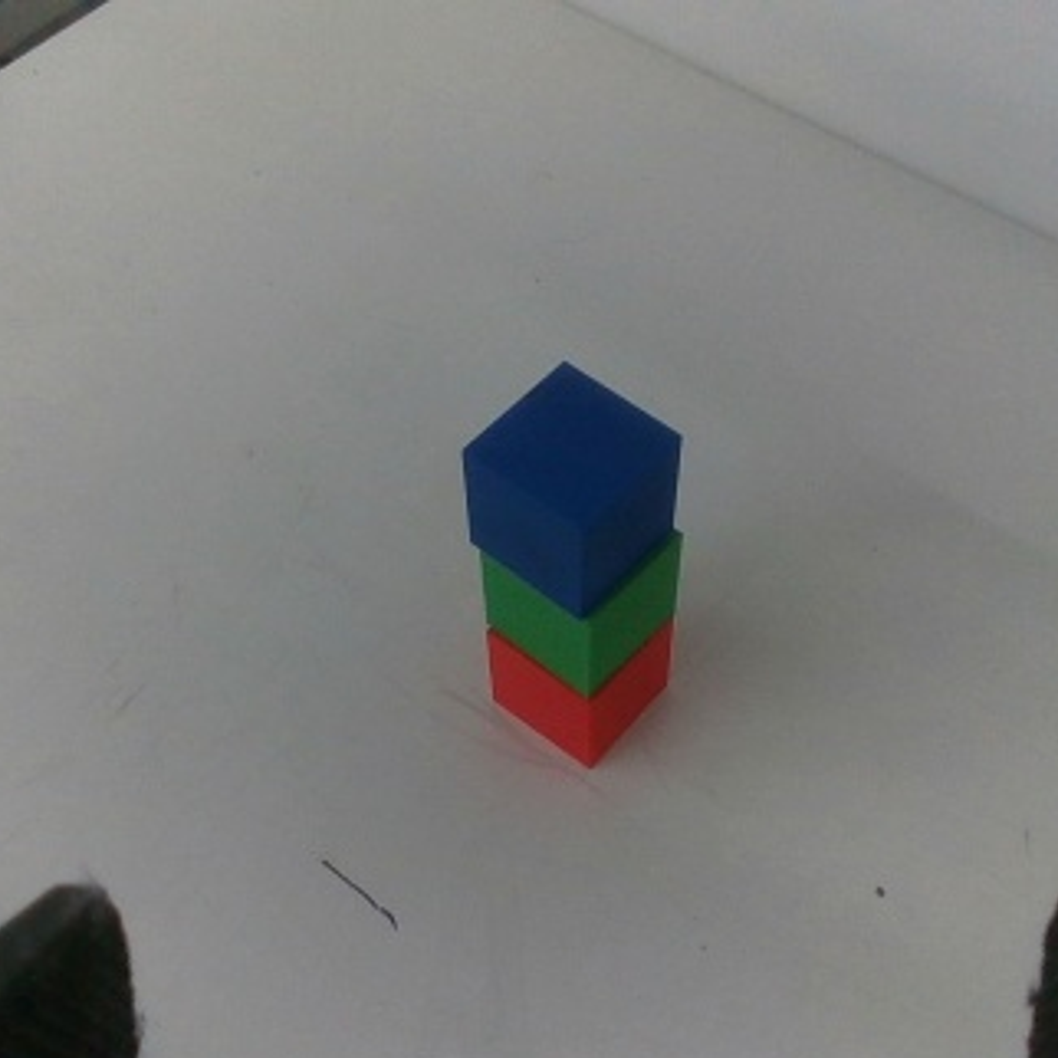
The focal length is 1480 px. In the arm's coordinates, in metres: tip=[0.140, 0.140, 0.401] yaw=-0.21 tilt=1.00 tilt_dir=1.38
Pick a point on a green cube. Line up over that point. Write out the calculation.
Green cube: pixel (570, 642)
Going straight down, the gripper lands: below the image
Offset right in the image ≈ 0.003 m
Offset up in the image ≈ 0.233 m
Image right, in the arm's axes = (cos(yaw), sin(yaw)) = (cos(-0.21), sin(-0.21)) = (0.978, -0.208)
Image up, in the arm's axes = (-sin(yaw), cos(yaw)) = (0.208, 0.978)
Move = offset right × image right + offset up × image up = 0.003 × (0.978, -0.208) + 0.233 × (0.208, 0.978) = (0.051, 0.227) m
Goal = tip + move = (0.140, 0.140) + (0.051, 0.227) = (0.191, 0.367) m
Distance to move = √(0.051² + 0.227²) = 0.233 m
Lined up before moving (within 0.02 m)? 0.233 ≥ 0.02, so no
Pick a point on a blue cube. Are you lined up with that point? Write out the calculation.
Blue cube: pixel (570, 461)
Going straight down, the gripper lands: below the image
Offset right in the image ≈ 0.003 m
Offset up in the image ≈ 0.249 m
Image right, in the arm's axes = (cos(yaw), sin(yaw)) = (cos(-0.21), sin(-0.21)) = (0.978, -0.208)
Image up, in the arm's axes = (-sin(yaw), cos(yaw)) = (0.208, 0.978)
Move = offset right × image right + offset up × image up = 0.003 × (0.978, -0.208) + 0.249 × (0.208, 0.978) = (0.055, 0.243) m
Goal = tip + move = (0.140, 0.140) + (0.055, 0.243) = (0.195, 0.383) m
Distance to move = √(0.055² + 0.243²) = 0.249 m
Lined up (within 0.02 m)? 0.249 ≥ 0.02, so no
